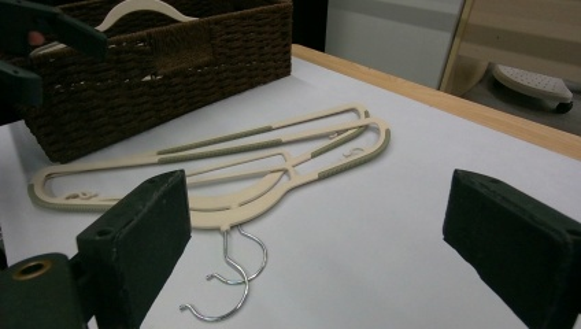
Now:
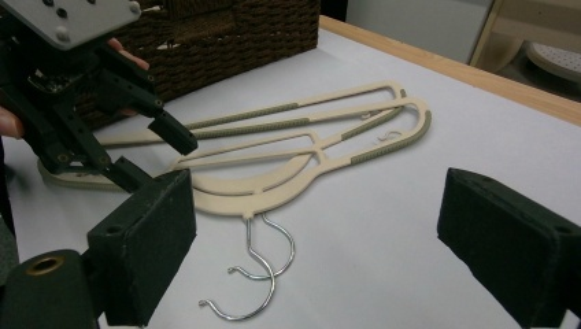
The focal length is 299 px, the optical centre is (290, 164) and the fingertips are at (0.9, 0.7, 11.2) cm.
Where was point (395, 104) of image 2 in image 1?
[359, 124]
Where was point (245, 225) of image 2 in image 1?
[222, 236]
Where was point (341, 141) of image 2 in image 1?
[311, 159]
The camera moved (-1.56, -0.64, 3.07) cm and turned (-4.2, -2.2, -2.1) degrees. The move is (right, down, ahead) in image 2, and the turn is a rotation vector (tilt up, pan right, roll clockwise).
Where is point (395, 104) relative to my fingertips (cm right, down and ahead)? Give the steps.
Match in image 1: (359, 124)
Lens distortion: small
Without the rotation = (359, 124) rotated by (4.2, 2.2, 2.1) degrees = (374, 104)
Shift in x = 374 − 395 = -21 px
Pixels from centre = 374 − 290 = 84 px
Depth = (focal length × move right − pixels from centre × move ahead) / shift = (299 × (-1.56) − 84 × 3.07) / (-21) = (-466.44 − 257.88) / (-21) = -724.32 / (-21) = 34.5 cm
Right of the camera = (x − centre x) × depth / focal length = (395 − 290) × 34.5 / 299 = 12.1 cm
Down from the camera = (y − centre y) × depth / focal length = (104 − 164) × 34.5 / 299 = -6.9 cm
From the fingertips = (right, down, depth) − fingertips = (12.1, -6.9, 34.5) − (0.9, 0.7, 11.2) = (11.2, -7.6, 23.3) cm
Between the fingers? no
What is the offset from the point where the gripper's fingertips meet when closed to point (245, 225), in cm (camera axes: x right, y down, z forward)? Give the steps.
Match in image 1: (222, 236)
Lens distortion: small, but the point shifts too little to triangulate reliably
Depth ≈ 24.4 cm
Right of the camera = (x − centre x) × depth / focal length = (245 − 290) × 24.4 / 299 = -3.7 cm
Down from the camera = (y − centre y) × depth / focal length = (225 − 164) × 24.4 / 299 = 5.0 cm
From the fingertips = (right, down, depth) − fingertips = (-3.7, 5.0, 24.4) − (0.9, 0.7, 11.2) = (-4.6, 4.3, 13.2) cm
Between the fingers? no
